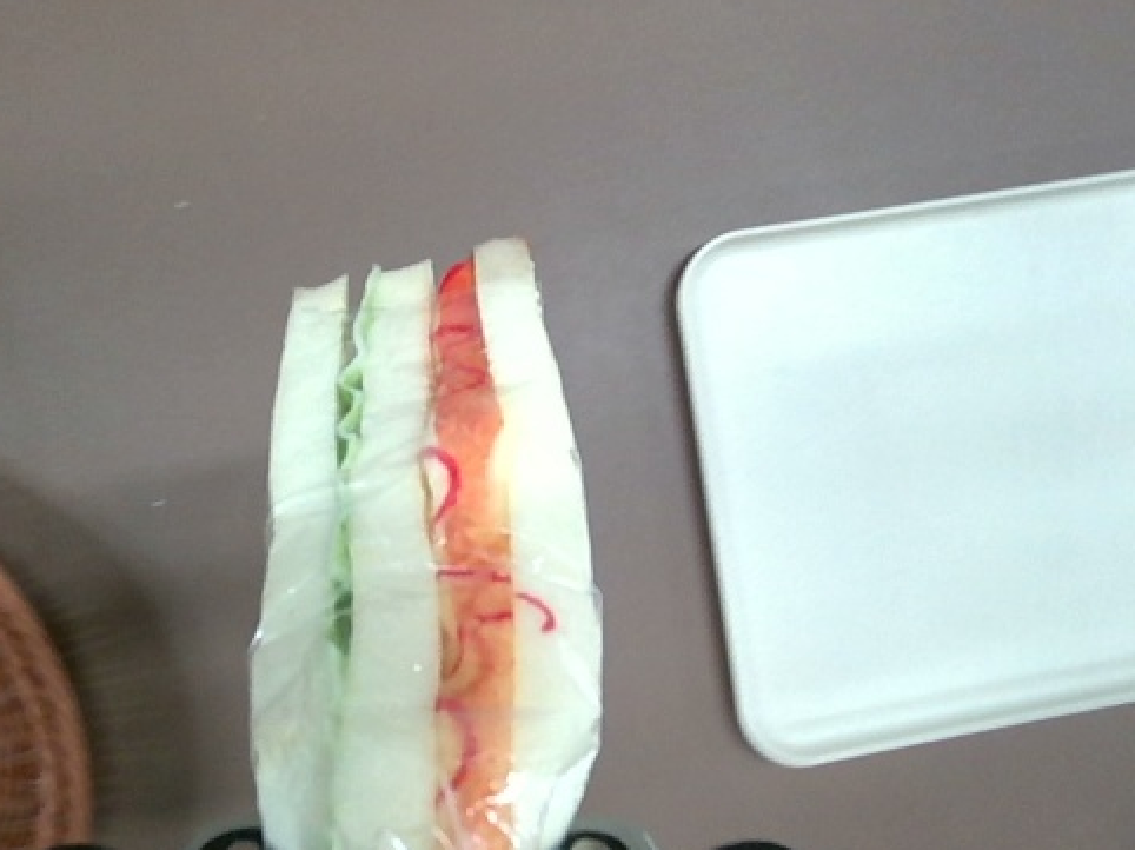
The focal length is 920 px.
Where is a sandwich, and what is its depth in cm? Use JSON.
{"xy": [427, 632], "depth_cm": 12.5}
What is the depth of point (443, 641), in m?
0.12
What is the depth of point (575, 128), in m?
0.44
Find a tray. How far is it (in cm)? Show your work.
Location: (987, 446)
Opposite edges: (955, 199), (1036, 718)
Size in the image = √((1036 − 955)² + (718 − 199)²) = 525 px
Real size ≈ 26.8 cm
Depth = focal length × real size ÷ size in the image = 920 × 26.8 ÷ 525 = 47.0 cm
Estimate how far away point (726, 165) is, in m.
0.44
